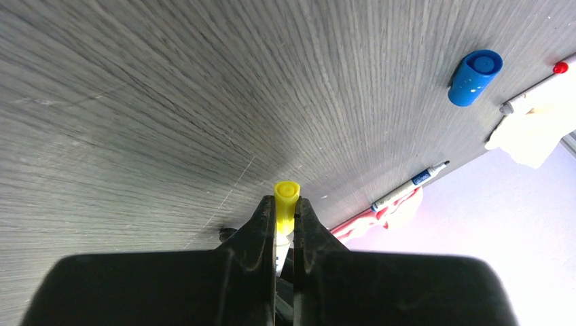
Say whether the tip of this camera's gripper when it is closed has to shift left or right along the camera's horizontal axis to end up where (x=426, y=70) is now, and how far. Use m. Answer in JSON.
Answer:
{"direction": "right", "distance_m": 0.066}

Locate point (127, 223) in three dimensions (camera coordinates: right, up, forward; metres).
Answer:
(-0.069, -0.025, 0.125)

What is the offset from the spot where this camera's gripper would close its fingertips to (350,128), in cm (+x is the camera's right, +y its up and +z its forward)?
(3.5, 3.7, 0.0)

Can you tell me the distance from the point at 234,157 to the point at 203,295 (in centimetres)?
9.1

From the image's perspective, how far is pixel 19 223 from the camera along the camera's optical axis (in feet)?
0.294

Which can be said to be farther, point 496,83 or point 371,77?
point 496,83

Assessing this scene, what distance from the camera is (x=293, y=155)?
0.145m

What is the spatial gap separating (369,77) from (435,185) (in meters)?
0.722

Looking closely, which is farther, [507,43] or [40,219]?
[507,43]

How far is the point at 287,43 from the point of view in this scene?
0.077m

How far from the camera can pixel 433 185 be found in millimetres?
744

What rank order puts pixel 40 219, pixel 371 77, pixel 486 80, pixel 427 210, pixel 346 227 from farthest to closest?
pixel 427 210
pixel 346 227
pixel 486 80
pixel 371 77
pixel 40 219

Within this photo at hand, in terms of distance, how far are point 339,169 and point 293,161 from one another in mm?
64

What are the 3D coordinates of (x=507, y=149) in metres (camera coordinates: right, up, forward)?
(0.351, 0.025, 0.462)

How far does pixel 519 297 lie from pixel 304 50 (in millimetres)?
829

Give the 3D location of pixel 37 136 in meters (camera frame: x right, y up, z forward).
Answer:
(-0.056, 0.006, 0.065)

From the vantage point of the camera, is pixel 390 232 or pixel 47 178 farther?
pixel 390 232

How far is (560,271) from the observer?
25.06 inches

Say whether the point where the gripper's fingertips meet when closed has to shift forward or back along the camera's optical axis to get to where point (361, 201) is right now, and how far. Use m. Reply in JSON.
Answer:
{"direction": "forward", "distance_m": 0.254}

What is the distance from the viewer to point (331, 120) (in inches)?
5.16

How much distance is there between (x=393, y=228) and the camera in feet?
2.425

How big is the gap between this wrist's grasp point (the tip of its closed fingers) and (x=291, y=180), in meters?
0.030

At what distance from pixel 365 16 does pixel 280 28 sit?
0.090 feet

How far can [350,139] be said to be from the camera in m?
0.165

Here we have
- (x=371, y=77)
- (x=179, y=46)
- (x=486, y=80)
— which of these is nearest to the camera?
(x=179, y=46)

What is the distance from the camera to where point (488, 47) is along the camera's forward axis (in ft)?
0.475

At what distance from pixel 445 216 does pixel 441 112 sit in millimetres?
612
